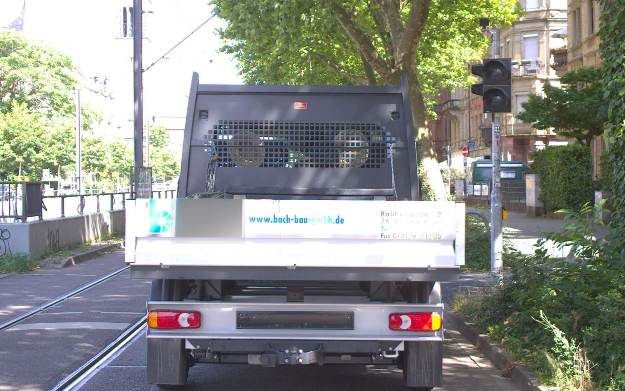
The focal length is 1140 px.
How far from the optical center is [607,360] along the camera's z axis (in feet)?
26.5

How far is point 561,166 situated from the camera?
39000mm

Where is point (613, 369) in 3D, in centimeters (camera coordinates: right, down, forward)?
(212, 122, 806)

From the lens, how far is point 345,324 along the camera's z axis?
7267 millimetres

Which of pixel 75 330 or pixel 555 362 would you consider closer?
pixel 555 362

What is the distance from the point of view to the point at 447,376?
765 centimetres

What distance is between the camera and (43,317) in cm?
1280

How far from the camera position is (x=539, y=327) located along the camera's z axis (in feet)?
32.2

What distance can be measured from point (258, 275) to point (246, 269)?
9cm

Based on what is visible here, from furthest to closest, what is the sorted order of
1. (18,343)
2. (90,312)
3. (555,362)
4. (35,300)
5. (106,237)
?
(106,237)
(35,300)
(90,312)
(18,343)
(555,362)

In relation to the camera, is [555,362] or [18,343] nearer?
[555,362]

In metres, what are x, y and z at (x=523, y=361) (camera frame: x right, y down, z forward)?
(1.68, 1.30, 9.05)

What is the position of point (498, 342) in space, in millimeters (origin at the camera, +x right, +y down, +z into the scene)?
(1644, 1288, 10074)

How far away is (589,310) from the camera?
8.87 metres

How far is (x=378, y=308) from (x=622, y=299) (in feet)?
6.19

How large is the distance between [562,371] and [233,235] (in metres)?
2.71

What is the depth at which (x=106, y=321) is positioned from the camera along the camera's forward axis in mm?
12230

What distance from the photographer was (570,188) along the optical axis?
125 feet

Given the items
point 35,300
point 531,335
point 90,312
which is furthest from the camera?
point 35,300

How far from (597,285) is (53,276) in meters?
10.8

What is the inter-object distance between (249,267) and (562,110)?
114 feet

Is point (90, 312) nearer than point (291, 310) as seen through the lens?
No

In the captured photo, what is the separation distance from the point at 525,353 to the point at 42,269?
11.9 metres
